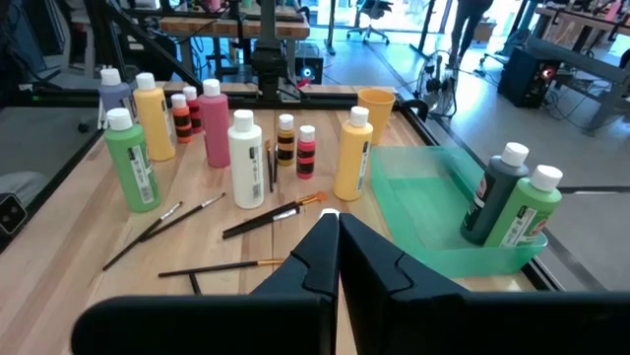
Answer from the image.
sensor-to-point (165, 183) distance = 0.56 m.
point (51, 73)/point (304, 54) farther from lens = Point (51, 73).
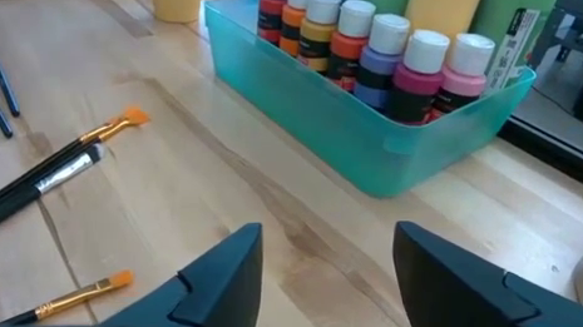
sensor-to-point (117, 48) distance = 0.44 m.
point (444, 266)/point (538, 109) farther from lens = Point (538, 109).
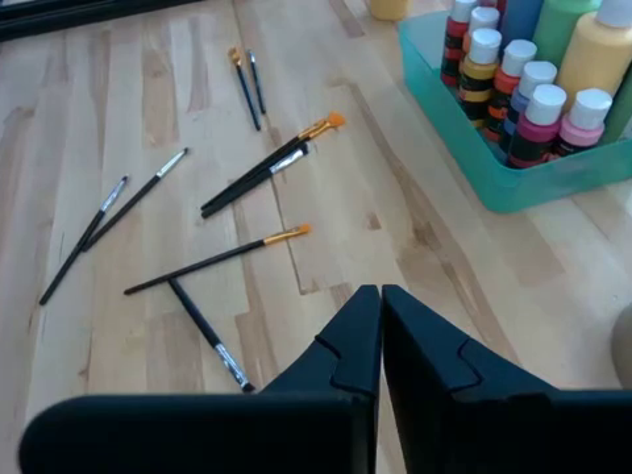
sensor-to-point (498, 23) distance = 0.40 m.
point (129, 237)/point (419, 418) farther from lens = Point (129, 237).
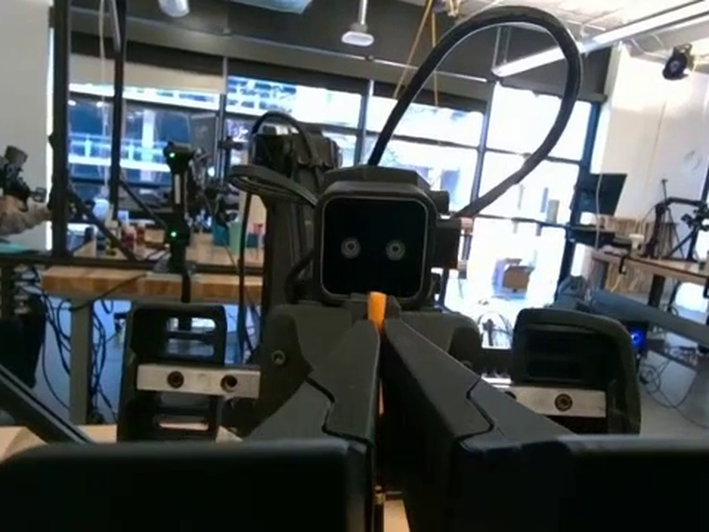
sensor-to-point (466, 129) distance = 5.11 m.
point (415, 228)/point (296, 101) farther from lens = Point (296, 101).
